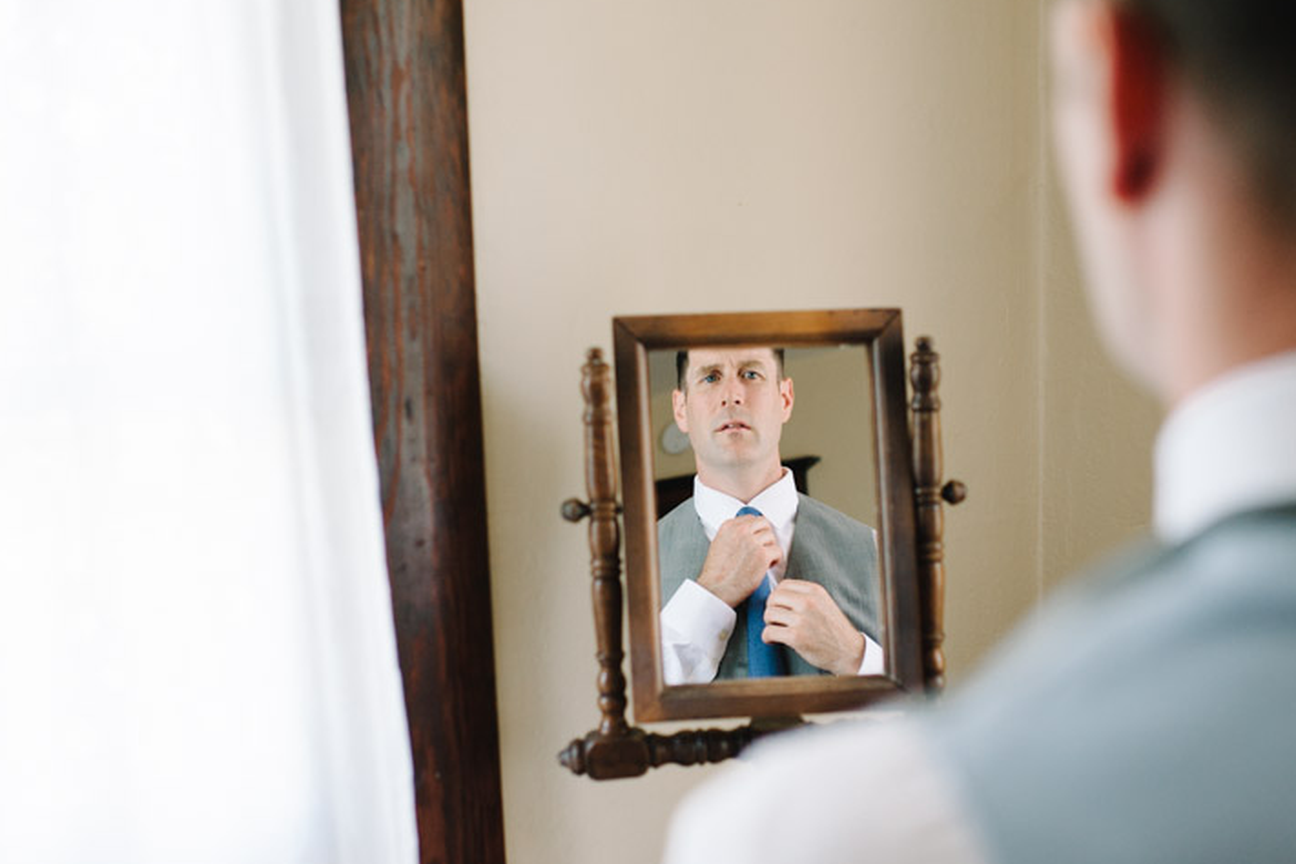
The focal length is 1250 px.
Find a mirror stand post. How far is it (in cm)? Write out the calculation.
Location: (609, 607)
Endpoints: (591, 352), (649, 768)
Apparent span = √((649 - 591)² + (768 - 352)²) = 420 px
Physical span ≈ 35.6 cm
Depth = focal length · physical span / apparent span = 1250 · 35.6 / 420 = 106.0 cm
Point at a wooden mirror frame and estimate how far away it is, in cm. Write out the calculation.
Location: (640, 538)
Endpoints: (633, 775), (870, 308)
Apparent span = √((870 - 633)² + (775 - 308)²) = 524 px
Physical span ≈ 43.9 cm
Depth = focal length · physical span / apparent span = 1250 · 43.9 / 524 = 104.7 cm
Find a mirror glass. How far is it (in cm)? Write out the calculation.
Location: (801, 494)
Endpoints: (761, 316), (771, 713)
Apparent span = √((771 - 761)² + (713 - 316)²) = 397 px
Physical span ≈ 33.6 cm
Depth = focal length · physical span / apparent span = 1250 · 33.6 / 397 = 105.8 cm
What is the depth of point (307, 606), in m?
0.97
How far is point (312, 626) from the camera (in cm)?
97.7
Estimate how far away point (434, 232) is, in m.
1.13
